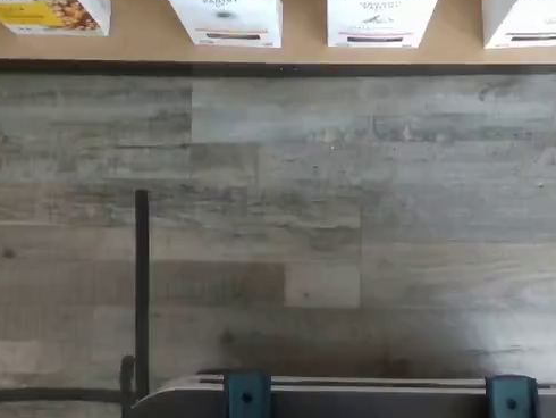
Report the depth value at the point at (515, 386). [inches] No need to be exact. around 23 in
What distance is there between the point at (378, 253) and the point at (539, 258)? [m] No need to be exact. around 0.22 m
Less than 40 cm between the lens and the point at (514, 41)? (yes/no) no
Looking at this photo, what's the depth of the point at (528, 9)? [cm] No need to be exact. around 77 cm
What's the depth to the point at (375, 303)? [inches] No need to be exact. around 38 in
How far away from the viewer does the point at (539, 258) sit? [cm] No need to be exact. around 95 cm
